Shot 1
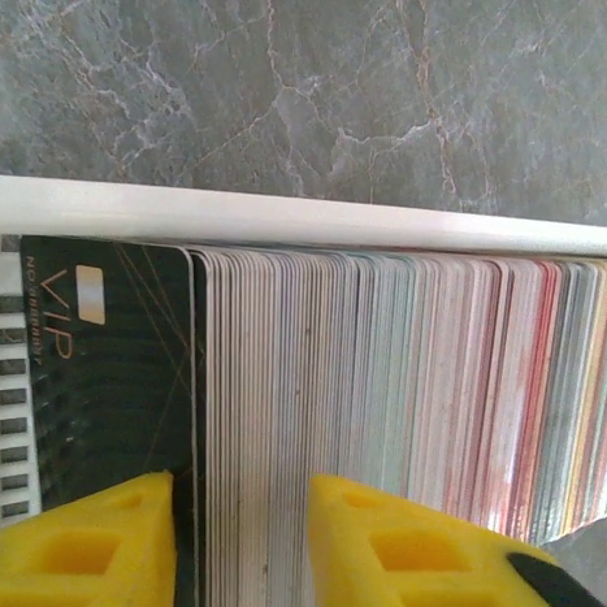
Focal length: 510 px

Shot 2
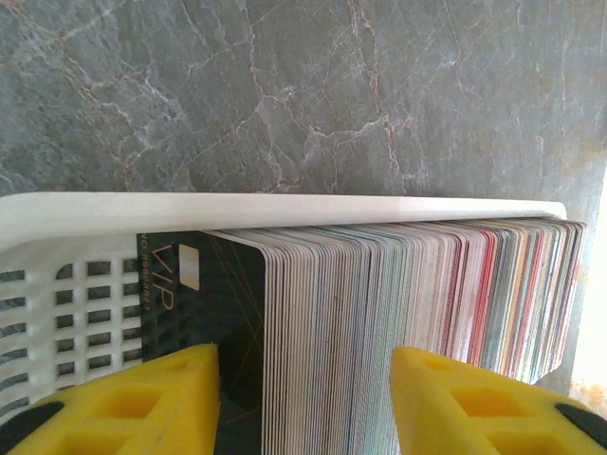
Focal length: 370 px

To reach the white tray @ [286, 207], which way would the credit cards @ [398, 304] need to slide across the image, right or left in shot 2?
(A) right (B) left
B
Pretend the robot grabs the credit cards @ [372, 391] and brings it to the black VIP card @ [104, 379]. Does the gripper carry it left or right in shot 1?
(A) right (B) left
B
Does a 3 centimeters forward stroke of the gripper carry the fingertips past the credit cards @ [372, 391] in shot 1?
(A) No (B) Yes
B
